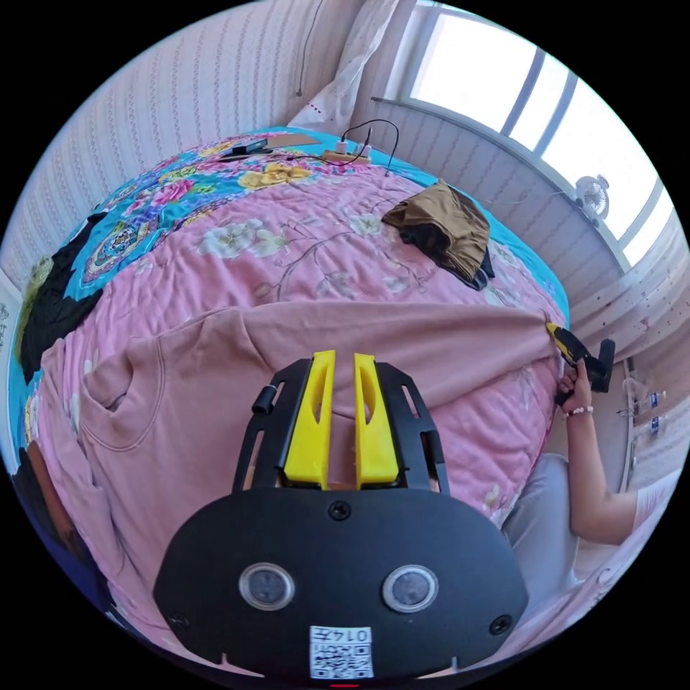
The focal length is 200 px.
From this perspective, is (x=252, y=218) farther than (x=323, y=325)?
Yes

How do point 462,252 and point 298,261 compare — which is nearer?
point 298,261

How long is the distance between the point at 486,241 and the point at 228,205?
0.655 metres

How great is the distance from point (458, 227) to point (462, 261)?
104 mm

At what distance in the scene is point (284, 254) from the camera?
293 millimetres

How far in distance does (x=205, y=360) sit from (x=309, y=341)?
129 millimetres

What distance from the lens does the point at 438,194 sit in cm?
39.6

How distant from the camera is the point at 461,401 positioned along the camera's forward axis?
0.249 m

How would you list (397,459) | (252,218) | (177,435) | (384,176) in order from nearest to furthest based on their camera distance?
(397,459), (177,435), (252,218), (384,176)

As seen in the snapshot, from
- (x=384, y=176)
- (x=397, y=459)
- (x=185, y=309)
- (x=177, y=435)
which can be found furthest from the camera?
(x=384, y=176)

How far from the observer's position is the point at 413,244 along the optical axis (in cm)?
37.1

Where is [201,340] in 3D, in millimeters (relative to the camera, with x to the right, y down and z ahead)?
(-174, -14, 207)

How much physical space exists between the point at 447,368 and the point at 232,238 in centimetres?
41.2

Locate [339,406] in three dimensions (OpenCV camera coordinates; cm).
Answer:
(-0.8, 5.9, 21.7)

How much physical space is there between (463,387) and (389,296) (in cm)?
17.4

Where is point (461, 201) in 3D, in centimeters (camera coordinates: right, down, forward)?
(33.2, -43.4, 43.1)

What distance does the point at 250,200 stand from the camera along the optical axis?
367mm

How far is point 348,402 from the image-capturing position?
22.0 centimetres

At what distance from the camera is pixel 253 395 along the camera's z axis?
0.207 meters

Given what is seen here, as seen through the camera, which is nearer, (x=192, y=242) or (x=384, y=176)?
(x=192, y=242)

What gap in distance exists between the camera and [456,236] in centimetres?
34.6

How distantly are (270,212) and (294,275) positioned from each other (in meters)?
0.203

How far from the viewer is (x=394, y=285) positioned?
1.033ft
